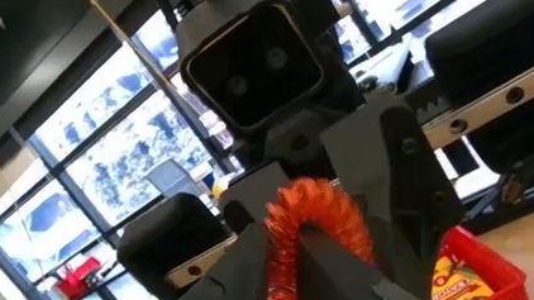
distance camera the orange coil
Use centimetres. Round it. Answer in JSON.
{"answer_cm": 10}

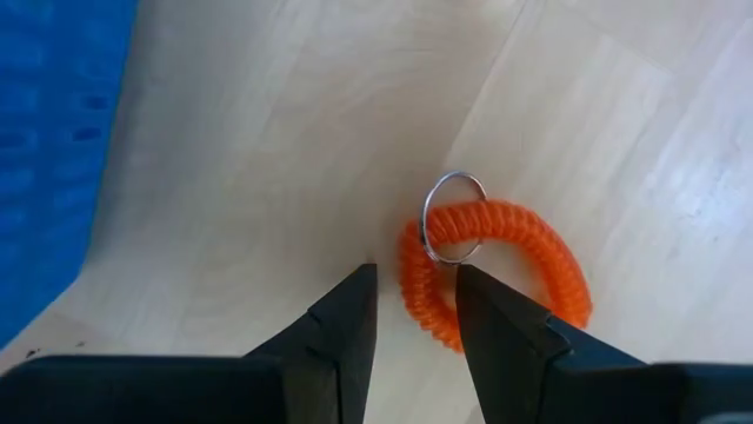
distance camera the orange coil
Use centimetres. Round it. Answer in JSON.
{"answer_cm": 10}

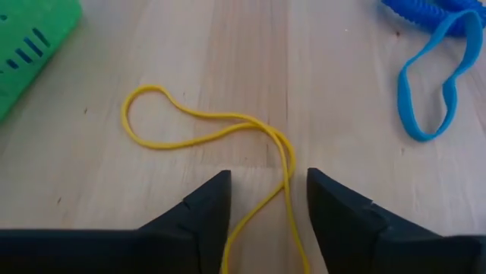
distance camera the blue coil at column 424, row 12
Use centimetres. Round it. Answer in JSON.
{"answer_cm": 13}

